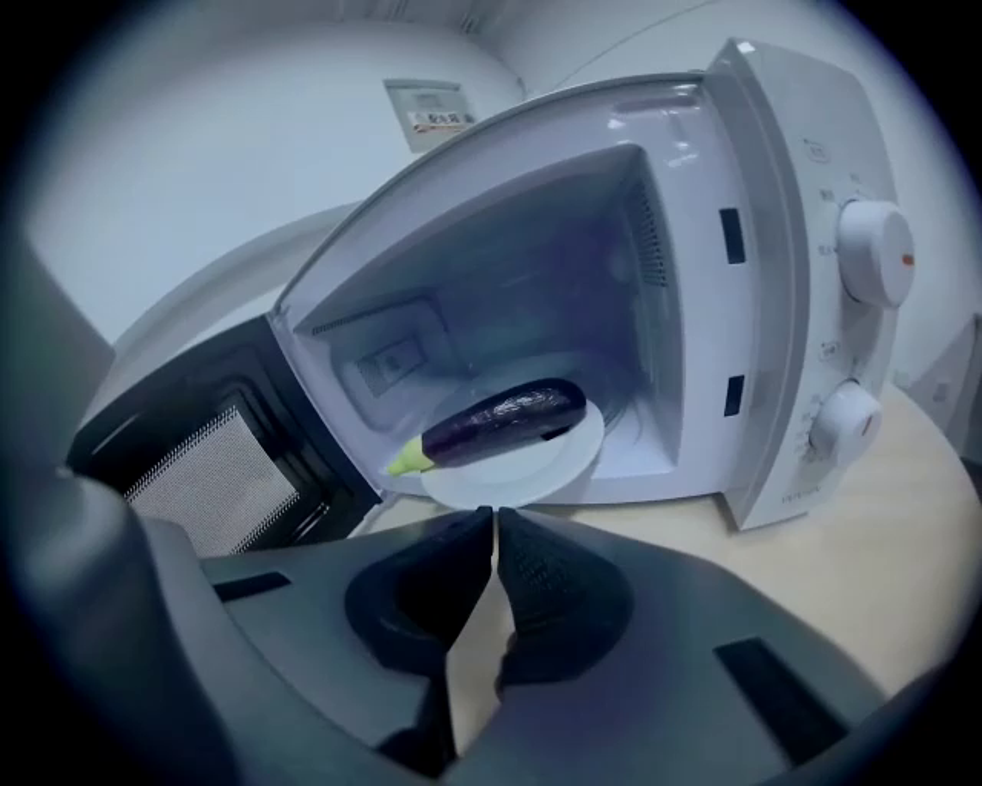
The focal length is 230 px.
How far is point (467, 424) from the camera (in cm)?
17.1
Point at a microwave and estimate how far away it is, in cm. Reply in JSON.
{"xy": [691, 246], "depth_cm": 7.3}
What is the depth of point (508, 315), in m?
0.372
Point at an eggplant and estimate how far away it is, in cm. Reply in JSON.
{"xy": [543, 407], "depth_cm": 16.3}
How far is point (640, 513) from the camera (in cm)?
16.0
